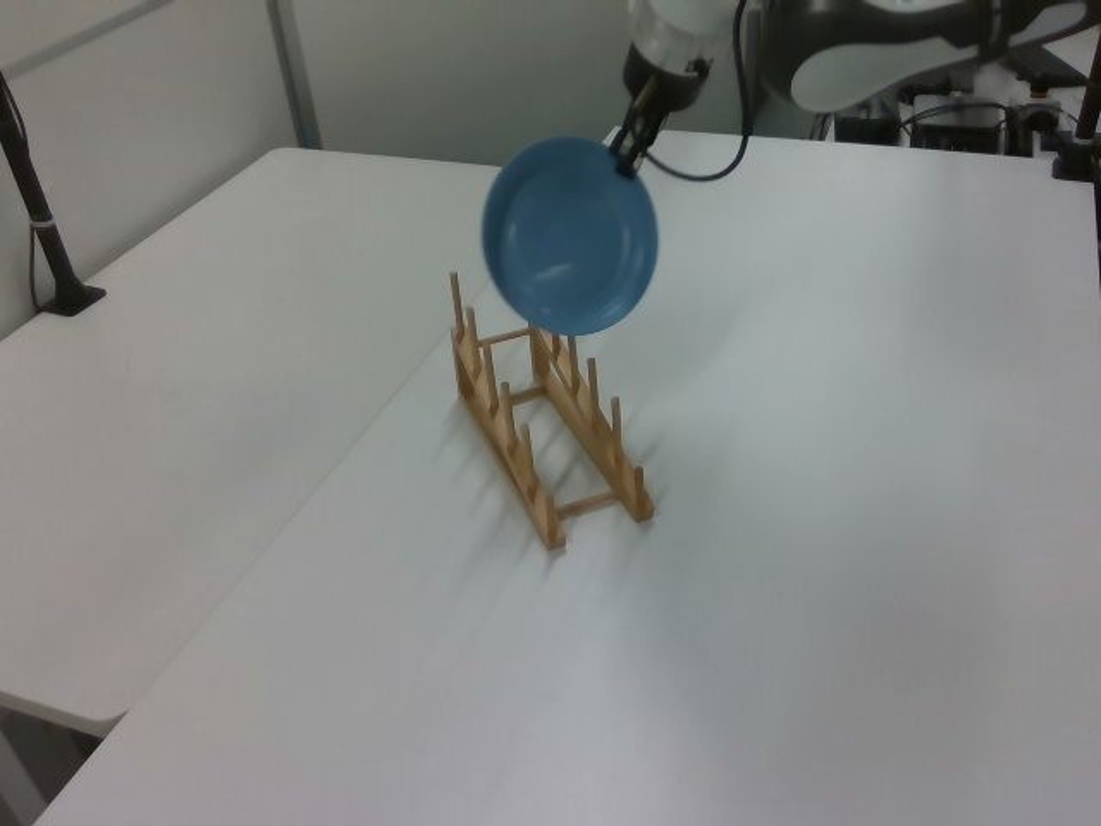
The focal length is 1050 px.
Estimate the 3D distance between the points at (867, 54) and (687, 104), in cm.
21.6
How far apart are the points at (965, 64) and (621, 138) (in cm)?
31.2
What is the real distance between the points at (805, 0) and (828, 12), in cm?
2.2
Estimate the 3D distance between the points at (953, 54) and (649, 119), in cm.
27.7
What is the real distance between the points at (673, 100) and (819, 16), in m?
0.201
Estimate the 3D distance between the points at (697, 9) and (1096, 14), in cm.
28.7
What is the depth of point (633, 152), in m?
0.962
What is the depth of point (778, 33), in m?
0.765
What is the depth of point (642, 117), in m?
0.956
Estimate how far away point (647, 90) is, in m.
0.924
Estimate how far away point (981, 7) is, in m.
0.733
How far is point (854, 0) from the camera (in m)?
0.749
